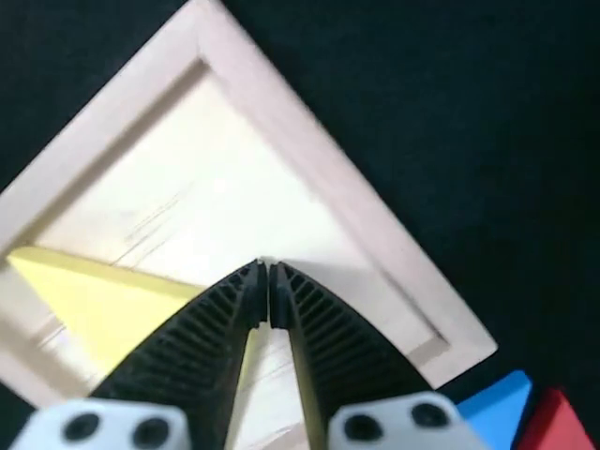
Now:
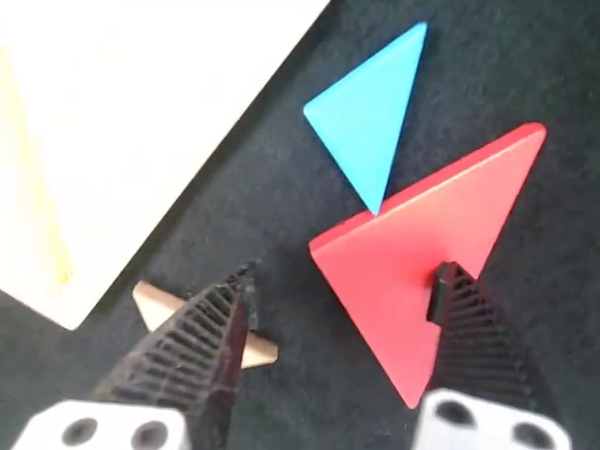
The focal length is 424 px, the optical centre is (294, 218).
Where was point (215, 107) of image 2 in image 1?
hidden
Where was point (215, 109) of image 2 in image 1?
hidden
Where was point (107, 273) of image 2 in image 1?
out of view
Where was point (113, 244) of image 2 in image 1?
out of view
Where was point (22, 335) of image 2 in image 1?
out of view
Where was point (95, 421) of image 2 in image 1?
on the gripper
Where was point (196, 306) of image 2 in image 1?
on the gripper
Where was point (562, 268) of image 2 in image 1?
out of view
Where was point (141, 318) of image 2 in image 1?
out of view
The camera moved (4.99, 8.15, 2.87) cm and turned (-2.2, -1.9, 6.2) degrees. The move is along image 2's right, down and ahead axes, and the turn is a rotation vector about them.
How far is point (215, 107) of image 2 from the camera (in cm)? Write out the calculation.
In image 1: hidden, so can't triangulate
Depth by eye ≈ 10.6 cm
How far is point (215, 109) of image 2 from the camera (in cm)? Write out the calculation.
In image 1: hidden, so can't triangulate
Depth by eye ≈ 10.6 cm
